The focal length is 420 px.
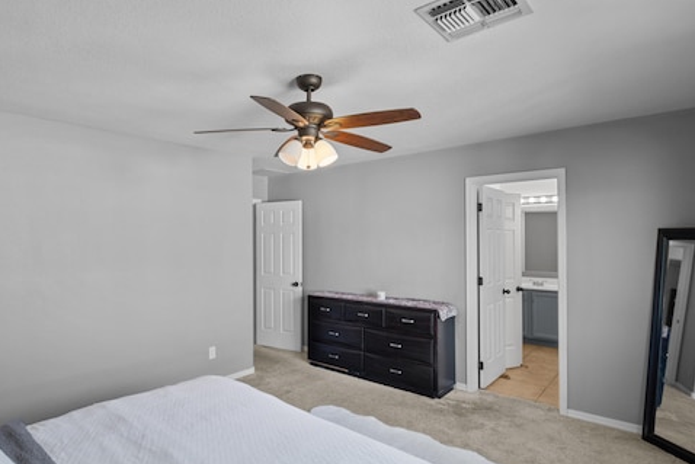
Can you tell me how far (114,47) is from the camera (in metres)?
1.93

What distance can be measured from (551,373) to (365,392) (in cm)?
226

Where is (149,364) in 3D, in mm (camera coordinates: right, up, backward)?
(-1772, -1175, -3548)

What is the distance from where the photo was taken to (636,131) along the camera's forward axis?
11.6ft

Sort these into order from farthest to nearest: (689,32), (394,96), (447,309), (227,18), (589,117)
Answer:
1. (447,309)
2. (589,117)
3. (394,96)
4. (689,32)
5. (227,18)

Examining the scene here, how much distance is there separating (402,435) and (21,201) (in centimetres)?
329

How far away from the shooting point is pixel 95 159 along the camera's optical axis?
3236 mm

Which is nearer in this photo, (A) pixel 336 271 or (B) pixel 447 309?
(B) pixel 447 309

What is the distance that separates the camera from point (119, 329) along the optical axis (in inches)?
132

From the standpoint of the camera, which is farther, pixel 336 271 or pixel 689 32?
pixel 336 271

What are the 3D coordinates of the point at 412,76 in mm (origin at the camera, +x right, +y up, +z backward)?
(355, 890, -2451)

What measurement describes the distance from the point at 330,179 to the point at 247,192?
46.2 inches

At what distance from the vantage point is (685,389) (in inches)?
124

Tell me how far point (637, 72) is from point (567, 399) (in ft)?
8.60

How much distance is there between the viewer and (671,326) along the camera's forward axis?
327 cm

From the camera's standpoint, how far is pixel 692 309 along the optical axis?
316 centimetres

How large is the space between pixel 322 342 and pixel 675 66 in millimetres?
3788

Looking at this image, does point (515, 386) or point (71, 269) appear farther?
point (515, 386)

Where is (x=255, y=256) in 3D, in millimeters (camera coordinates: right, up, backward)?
(-1326, -348, -5801)

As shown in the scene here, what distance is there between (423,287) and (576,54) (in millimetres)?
2732

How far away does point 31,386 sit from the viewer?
111 inches

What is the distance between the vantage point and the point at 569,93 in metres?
2.90

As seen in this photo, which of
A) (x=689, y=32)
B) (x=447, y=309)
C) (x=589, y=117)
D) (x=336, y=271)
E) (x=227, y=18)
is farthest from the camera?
(x=336, y=271)
